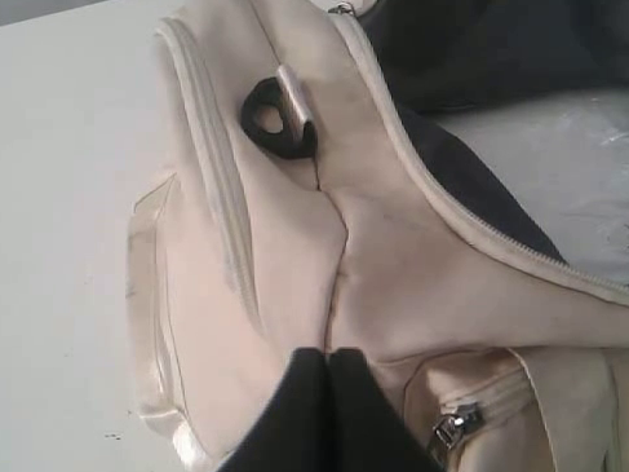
I need to know if the surface at column 172, row 365 is closer than 6 in to the camera. (yes/no)
Answer: No.
Work out whether the surface at column 36, row 43 or the surface at column 428, row 441 is the more distant one.
Answer: I think the surface at column 36, row 43.
How far do you reckon the surface at column 21, row 225 is from the surface at column 36, row 43? Roughly is fine.
Answer: Estimated: 9 in.
Depth estimate for the surface at column 21, row 225, please. Roughly is fine.
Answer: It's roughly 19 in from the lens.
How much distance separates the camera from the surface at column 313, row 461? Roughly is fine.
Answer: About 3 in.
At what distance from the camera does the surface at column 499, row 433 appear? Roughly is fine.
Answer: It's about 9 in away.
What's the depth to the surface at column 308, row 198? Roughly is fine.
Answer: Roughly 10 in.
